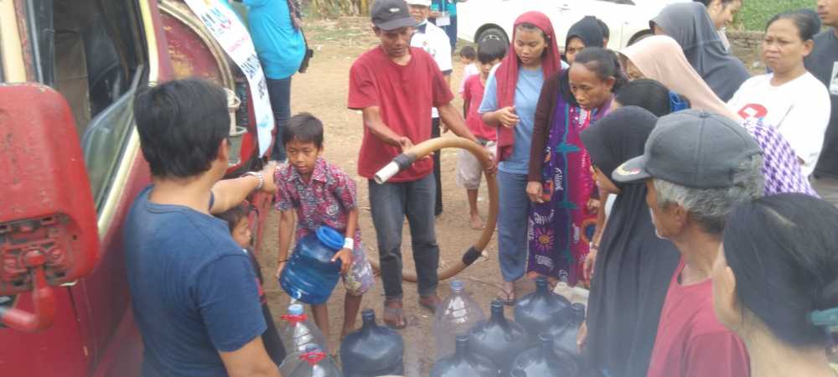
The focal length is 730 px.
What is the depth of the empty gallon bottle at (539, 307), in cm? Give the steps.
Opposite edges: (528, 338), (567, 300)
Physical span: about 26.2 cm
Apparent span = sqrt((567 - 528)^2 + (338 - 300)^2) = 54 px
Depth = focal length * physical span / apparent span = 730 * 26.2 / 54 = 354.2 cm
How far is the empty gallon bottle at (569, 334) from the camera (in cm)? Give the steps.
Opposite edges: (574, 303), (566, 355)
Physical span: about 23.9 cm
Apparent span = sqrt((574 - 566)^2 + (355 - 303)^2) = 53 px
Depth = focal length * physical span / apparent span = 730 * 23.9 / 53 = 329.2 cm
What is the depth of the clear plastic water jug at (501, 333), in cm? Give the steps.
Opposite edges: (472, 327), (512, 362)
Physical span: about 23.8 cm
Apparent span = sqrt((512 - 472)^2 + (362 - 327)^2) = 53 px
Depth = focal length * physical span / apparent span = 730 * 23.8 / 53 = 327.8 cm
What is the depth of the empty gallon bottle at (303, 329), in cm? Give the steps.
Opposite edges: (291, 303), (302, 350)
Physical span: about 23.4 cm
Apparent span = sqrt((302 - 291)^2 + (350 - 303)^2) = 48 px
Depth = focal length * physical span / apparent span = 730 * 23.4 / 48 = 355.9 cm
